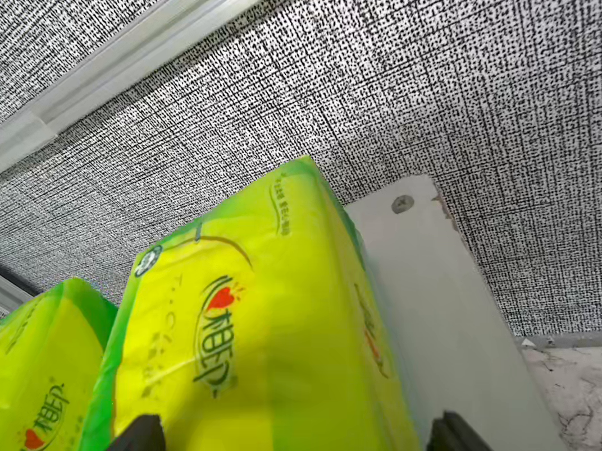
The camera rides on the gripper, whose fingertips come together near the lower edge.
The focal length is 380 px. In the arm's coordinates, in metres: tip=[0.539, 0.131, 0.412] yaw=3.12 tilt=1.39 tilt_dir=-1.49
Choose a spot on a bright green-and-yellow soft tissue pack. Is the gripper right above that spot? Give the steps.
Bright green-and-yellow soft tissue pack: pixel (240, 318)
Going straight down, the gripper lands at: (299, 440)
Gap right in the picture ≈ -0.006 m
Gap up in the picture ≈ 0.023 m
Picture right, in the arm's axes = (cos(yaw), sin(yaw)) = (cos(3.12), sin(3.12)) = (-1.000, 0.022)
Picture up, in the arm's axes = (-sin(yaw), cos(yaw)) = (-0.022, -1.000)
Move = gap right · picture right + gap up · picture up = -0.006 · (-1.000, 0.022) + 0.023 · (-0.022, -1.000) = (0.005, -0.023) m
New position = tip + move = (0.539, 0.131) + (0.005, -0.023) = (0.544, 0.108) m
Distance to move = √(0.005² + (-0.023)²) = 0.024 m
Lined up (within 0.02 m)? 0.024 ≥ 0.02, so no
